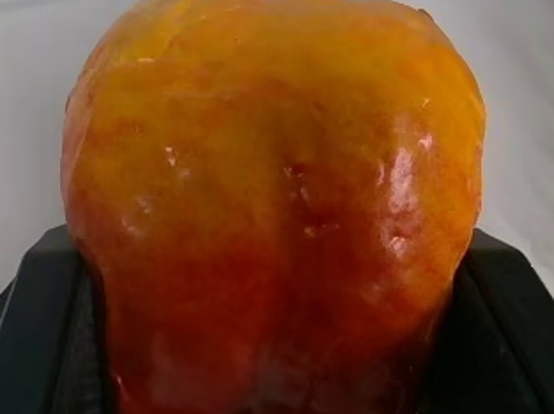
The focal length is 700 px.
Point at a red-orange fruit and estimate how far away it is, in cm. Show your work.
Pixel: (271, 253)
Edges: (91, 264), (452, 282)
Apparent span = √((452 − 91)² + (282 − 264)²) = 361 px
Physical span ≈ 3.8 cm
Distance = focal length × physical span / apparent span = 700 × 3.8 / 361 = 7.4 cm
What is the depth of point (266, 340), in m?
0.070
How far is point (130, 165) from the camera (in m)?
0.072
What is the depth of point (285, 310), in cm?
7.0
